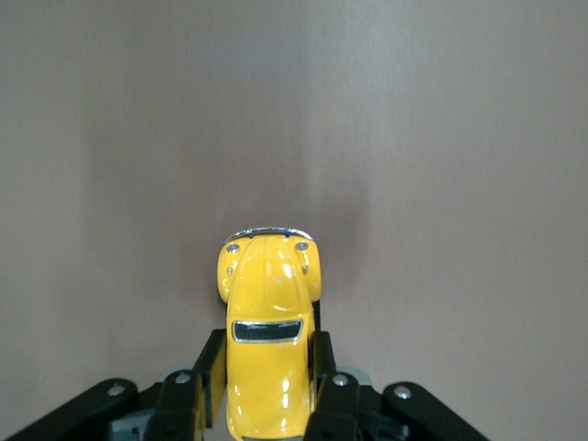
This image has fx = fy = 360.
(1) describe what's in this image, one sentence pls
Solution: A yellow toy Beetle-style car sits between the black fingers of a gripper, over a plain grey surface.
(2) What's farther from the viewpoint: the spot at pixel (334, 126) or the yellow beetle car seen at (267, 358)? Tell me briefly.
Solution: The spot at pixel (334, 126) is more distant.
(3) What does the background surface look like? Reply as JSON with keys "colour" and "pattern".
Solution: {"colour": "grey", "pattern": "plain"}
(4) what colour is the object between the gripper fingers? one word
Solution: yellow
